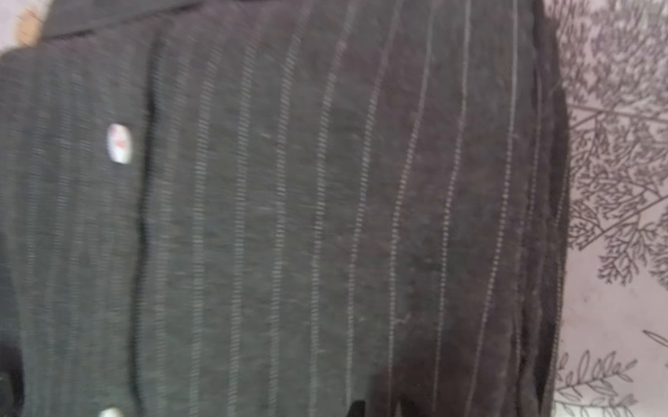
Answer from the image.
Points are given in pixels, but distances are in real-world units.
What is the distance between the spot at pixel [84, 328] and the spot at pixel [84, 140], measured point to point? Around 6.1 cm
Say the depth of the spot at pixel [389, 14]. Around 9.9 cm
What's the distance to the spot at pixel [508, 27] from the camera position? Around 9.0 cm
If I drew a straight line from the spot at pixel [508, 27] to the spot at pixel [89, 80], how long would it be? Around 13.7 cm
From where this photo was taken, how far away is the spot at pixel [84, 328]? Around 14.4 cm
